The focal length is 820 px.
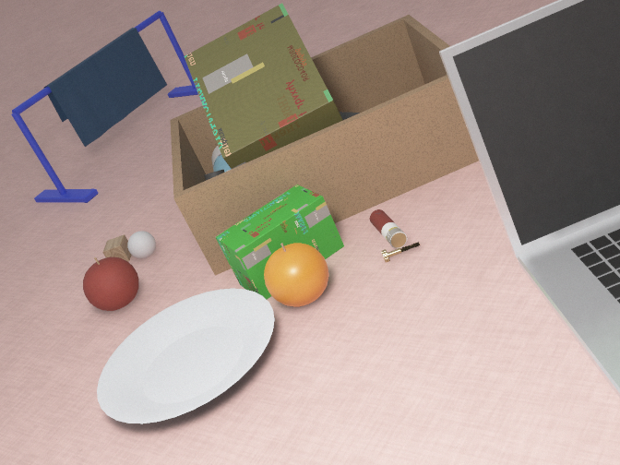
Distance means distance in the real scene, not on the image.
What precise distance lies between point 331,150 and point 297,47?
6.35 inches

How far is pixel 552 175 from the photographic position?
80.5 cm

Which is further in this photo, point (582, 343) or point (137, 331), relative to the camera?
point (137, 331)

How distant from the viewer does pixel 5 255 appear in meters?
1.383

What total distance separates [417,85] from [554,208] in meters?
0.523

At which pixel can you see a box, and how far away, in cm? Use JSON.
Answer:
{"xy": [260, 88], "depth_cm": 105.2}

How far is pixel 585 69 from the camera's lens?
0.781m

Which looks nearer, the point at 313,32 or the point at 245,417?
the point at 245,417

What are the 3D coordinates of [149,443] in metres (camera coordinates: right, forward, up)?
(-0.161, 0.817, -0.211)

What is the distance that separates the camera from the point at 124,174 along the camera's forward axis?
4.896 ft

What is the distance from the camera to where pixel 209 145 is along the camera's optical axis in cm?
127.4

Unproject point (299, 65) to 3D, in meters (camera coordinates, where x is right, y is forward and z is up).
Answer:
(-0.014, 1.049, 0.214)

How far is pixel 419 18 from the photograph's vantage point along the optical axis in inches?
62.86

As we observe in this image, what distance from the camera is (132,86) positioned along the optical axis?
159.2cm

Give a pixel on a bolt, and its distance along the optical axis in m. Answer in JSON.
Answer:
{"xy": [397, 251], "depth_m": 0.920}

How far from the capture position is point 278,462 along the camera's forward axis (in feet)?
2.381

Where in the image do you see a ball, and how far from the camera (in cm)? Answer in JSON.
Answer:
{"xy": [141, 244], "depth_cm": 114.4}

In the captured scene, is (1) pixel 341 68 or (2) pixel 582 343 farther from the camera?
(1) pixel 341 68

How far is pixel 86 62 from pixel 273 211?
0.724 metres

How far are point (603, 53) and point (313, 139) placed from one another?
353 mm
